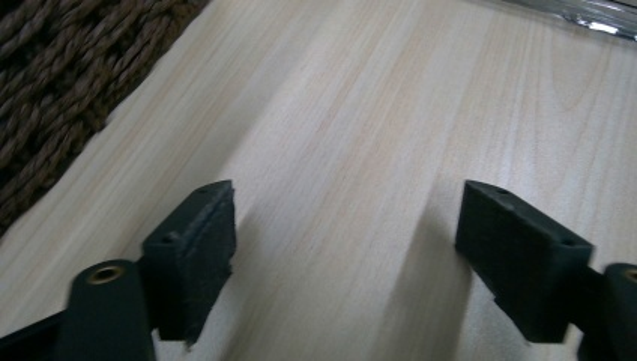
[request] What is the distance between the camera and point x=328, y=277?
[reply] 0.103 m
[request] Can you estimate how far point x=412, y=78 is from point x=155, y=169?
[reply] 0.106 m
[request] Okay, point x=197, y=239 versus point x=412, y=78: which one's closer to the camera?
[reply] point x=197, y=239
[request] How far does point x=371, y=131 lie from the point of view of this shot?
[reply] 0.124 m
